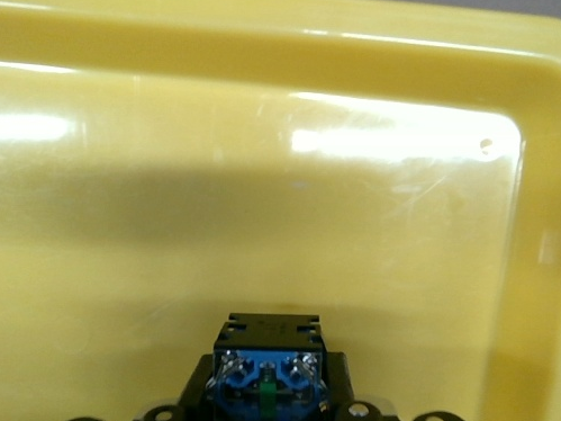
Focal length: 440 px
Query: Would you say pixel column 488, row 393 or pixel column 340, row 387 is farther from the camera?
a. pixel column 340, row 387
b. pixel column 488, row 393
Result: b
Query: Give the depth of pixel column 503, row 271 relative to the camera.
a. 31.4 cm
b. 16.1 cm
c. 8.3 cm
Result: b
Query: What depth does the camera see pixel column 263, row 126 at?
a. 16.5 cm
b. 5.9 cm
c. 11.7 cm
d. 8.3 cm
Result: a
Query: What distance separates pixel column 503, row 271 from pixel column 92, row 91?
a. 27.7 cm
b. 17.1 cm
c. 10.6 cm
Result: b
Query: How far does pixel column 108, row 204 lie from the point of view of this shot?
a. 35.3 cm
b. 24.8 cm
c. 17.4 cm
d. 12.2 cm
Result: c
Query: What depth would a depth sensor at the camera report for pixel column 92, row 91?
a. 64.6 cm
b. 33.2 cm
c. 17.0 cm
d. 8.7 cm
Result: c
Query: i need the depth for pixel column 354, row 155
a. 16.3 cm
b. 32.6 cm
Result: a
